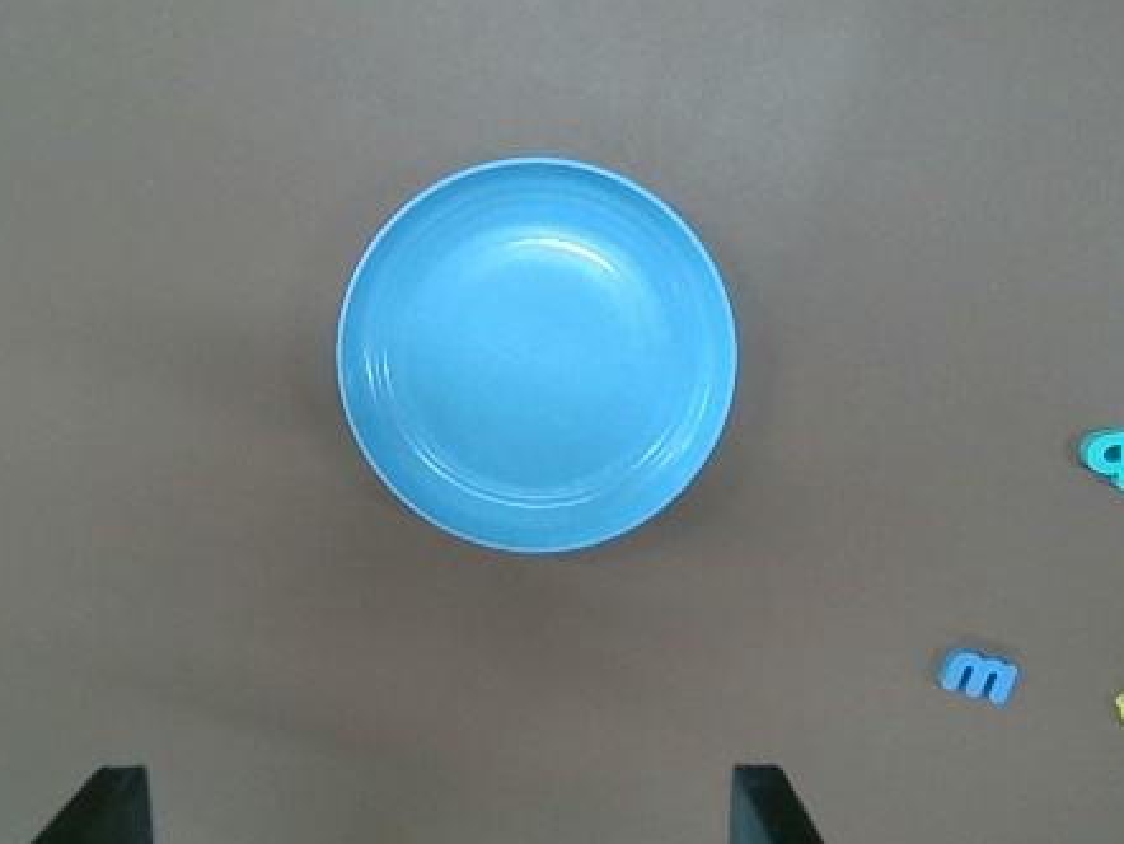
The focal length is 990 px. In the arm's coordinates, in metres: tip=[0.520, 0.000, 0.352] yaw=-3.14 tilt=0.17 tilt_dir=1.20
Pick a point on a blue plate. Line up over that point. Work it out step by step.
Blue plate: pixel (535, 354)
Spot straight below the gripper: (528, 368)
Gap right in the picture: about 0.003 m
Gap up in the picture: about 0.007 m
Picture right, in the arm's axes = (cos(yaw), sin(yaw)) = (cos(-3.14), sin(-3.14)) = (-1.000, -0.002)
Picture up, in the arm's axes = (-sin(yaw), cos(yaw)) = (0.002, -1.000)
Move = gap right * picture right + gap up * picture up = 0.003 * (-1.000, -0.002) + 0.007 * (0.002, -1.000) = (-0.003, -0.007) m
New position = tip + move = (0.520, 0.000) + (-0.003, -0.007) = (0.517, -0.007) m
Length of the move = sqrt((-0.003)^2 + (-0.007)^2) = 0.008 m
Already lined up (within 0.02 m)? 0.008 < 0.02, so yes
